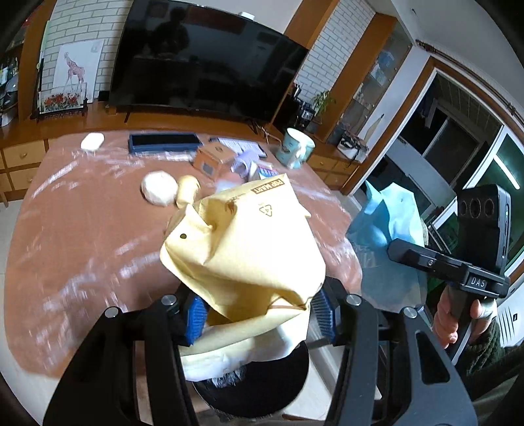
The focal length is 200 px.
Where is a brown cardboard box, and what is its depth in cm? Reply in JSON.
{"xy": [213, 159], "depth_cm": 33.7}
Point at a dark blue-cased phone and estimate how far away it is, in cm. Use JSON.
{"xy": [173, 141], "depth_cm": 36.7}
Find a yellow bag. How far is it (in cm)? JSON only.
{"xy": [244, 249], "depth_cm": 7.0}
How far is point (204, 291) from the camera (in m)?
0.078
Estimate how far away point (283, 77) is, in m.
1.223
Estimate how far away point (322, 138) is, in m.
2.086
